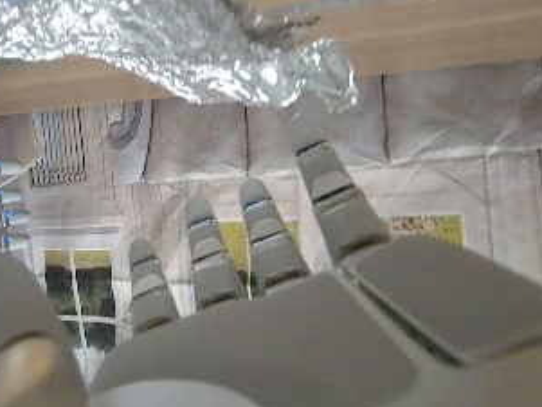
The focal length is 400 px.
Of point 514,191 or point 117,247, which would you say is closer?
point 514,191

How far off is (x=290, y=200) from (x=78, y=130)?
15.87 inches

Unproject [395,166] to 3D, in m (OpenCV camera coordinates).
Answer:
(0.150, -0.044, 0.575)

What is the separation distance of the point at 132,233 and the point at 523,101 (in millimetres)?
560

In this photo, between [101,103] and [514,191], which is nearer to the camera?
[514,191]

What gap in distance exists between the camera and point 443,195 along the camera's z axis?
0.560 metres

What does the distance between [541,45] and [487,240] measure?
0.644 feet

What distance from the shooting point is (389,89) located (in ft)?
1.898

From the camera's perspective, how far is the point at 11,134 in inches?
27.59

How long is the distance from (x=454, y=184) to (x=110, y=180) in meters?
0.513

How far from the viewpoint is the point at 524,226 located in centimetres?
54.3

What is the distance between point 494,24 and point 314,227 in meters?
0.290

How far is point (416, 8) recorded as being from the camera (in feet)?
1.180

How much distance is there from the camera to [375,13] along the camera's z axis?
14.08 inches

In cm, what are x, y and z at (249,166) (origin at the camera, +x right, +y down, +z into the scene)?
(-3.7, -5.1, 61.7)

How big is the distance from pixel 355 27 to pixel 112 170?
46.3 cm

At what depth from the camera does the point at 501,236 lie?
1.782 feet

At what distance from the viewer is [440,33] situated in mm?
427

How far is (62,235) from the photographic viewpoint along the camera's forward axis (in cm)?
70.7

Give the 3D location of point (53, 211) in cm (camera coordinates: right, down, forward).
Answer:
(-42.4, 1.5, 70.7)
